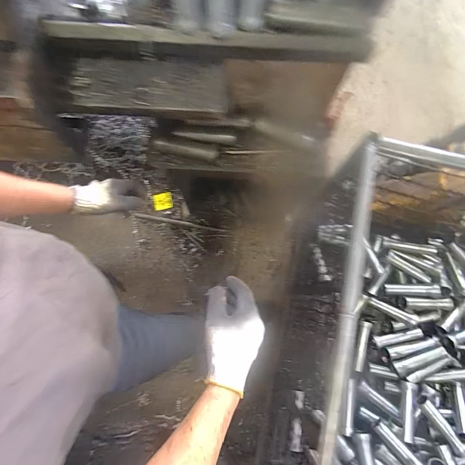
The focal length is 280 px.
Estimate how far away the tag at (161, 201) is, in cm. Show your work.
Opposite edges: (152, 203), (172, 199)
Actual size ≈ 10.0 cm
Size in the image = √((172 - 152)² + (203 - 199)²) = 20 px
Distance from the camera = focal length × actual size / size in the image = 280 × 10.0 / 20 = 140.0 cm
